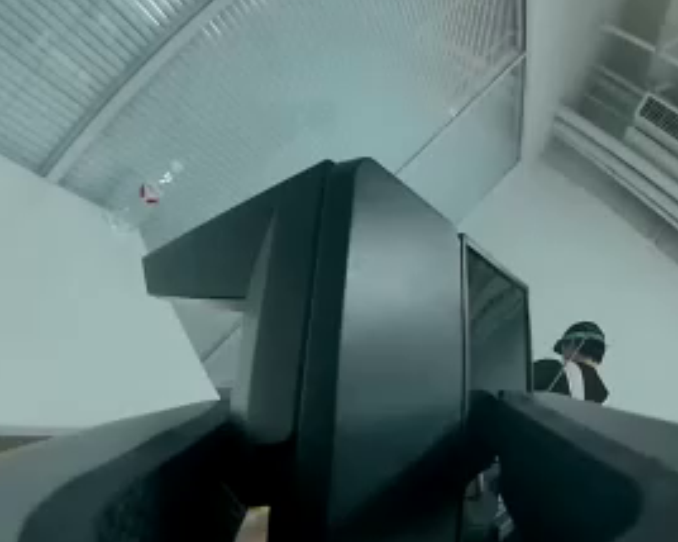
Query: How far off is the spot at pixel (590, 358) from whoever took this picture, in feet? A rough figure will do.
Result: roughly 4ft
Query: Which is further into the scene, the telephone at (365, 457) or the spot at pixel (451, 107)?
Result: the spot at pixel (451, 107)
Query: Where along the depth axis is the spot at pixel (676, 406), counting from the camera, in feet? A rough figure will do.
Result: roughly 7ft
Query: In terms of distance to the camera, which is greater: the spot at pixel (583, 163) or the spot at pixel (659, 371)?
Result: the spot at pixel (583, 163)
